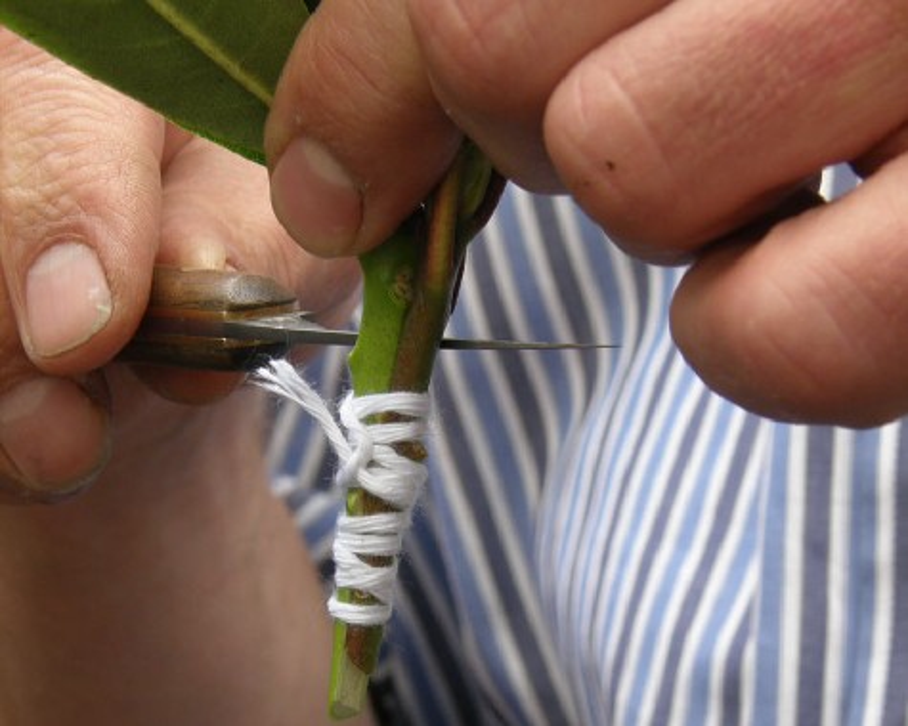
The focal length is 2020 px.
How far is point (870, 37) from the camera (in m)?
0.25
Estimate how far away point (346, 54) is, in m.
0.27
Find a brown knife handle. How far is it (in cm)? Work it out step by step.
Location: (201, 310)
Edge pixels: (121, 352), (295, 302)
Span in the image = √((295 − 121)² + (352 − 302)²) = 181 px
Real span ≈ 2.9 cm
Depth = focal length × real span / span in the image = 2020 × 2.9 / 181 = 32.4 cm
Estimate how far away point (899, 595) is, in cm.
41.1
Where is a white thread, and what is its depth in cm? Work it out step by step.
Location: (369, 476)
Edge pixels: (350, 394), (387, 619)
Span in the image = √((387 − 350)² + (619 − 394)²) = 228 px
Real span ≈ 3.4 cm
Depth = focal length × real span / span in the image = 2020 × 3.4 / 228 = 30.1 cm
